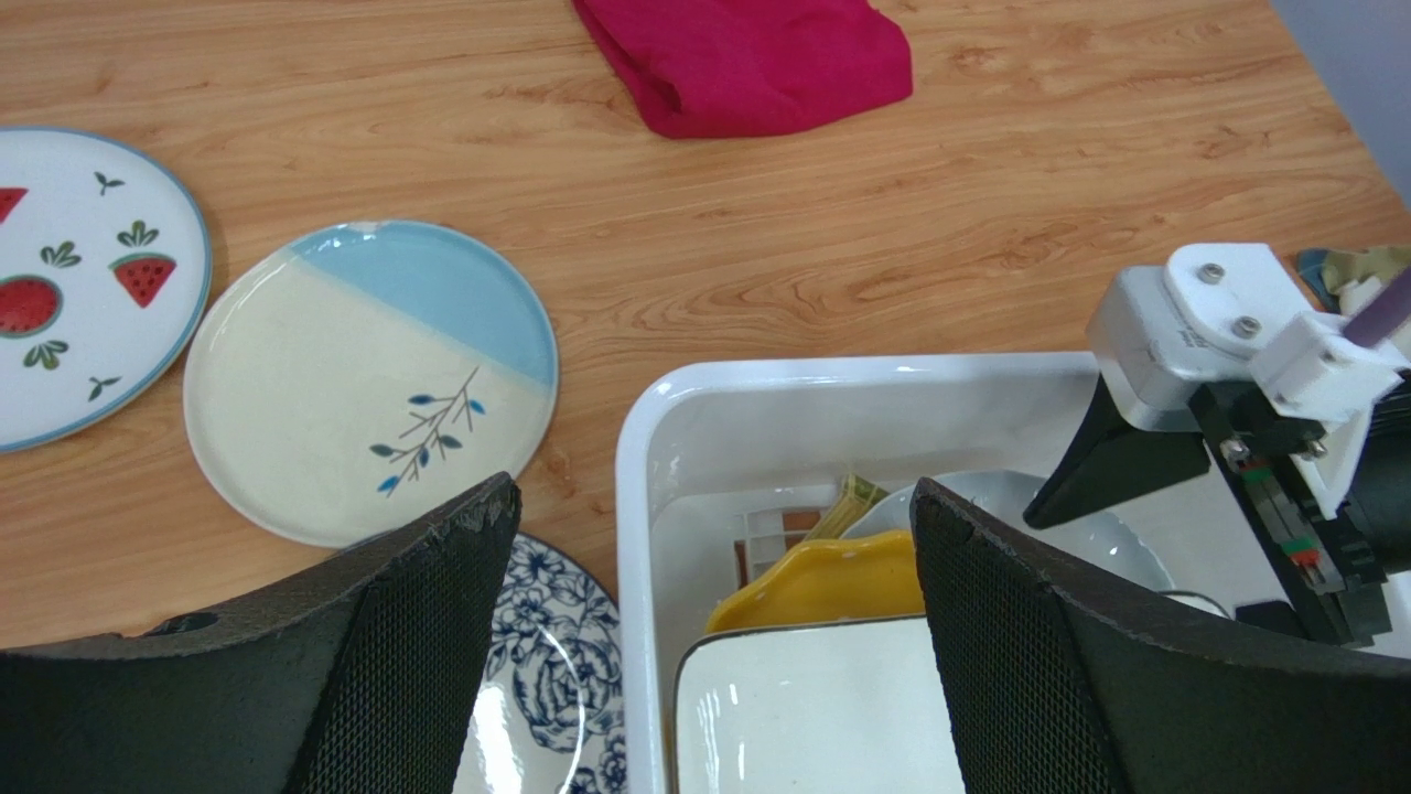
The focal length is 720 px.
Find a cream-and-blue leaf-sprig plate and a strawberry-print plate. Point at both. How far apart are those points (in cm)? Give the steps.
Cream-and-blue leaf-sprig plate: pixel (367, 376), depth ≈ 42.7 cm
Strawberry-print plate: pixel (83, 282), depth ≈ 41.7 cm
Offset across the image ≈ 17.3 cm
Depth offset = 42.7 - 41.7 = 1.0 cm
Straight-line distance = √(offset across the image² + depth offset²) = √(17.3² + 1.0²) = 17.3 cm
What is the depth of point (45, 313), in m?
0.408
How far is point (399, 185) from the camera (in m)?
0.481
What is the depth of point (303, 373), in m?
0.421
